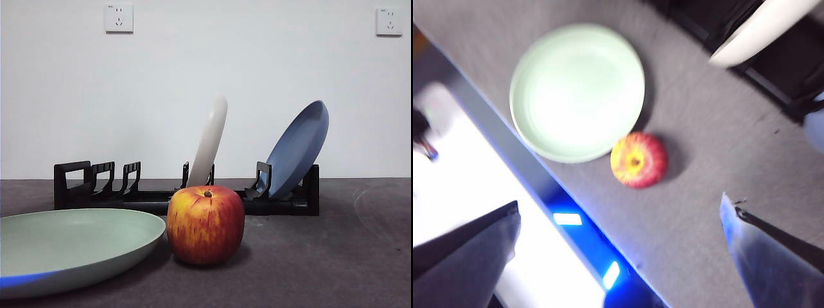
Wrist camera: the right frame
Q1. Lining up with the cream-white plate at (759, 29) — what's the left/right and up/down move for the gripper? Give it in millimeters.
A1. right by 116 mm; up by 81 mm

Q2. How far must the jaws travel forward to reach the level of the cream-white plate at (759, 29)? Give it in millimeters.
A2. around 154 mm

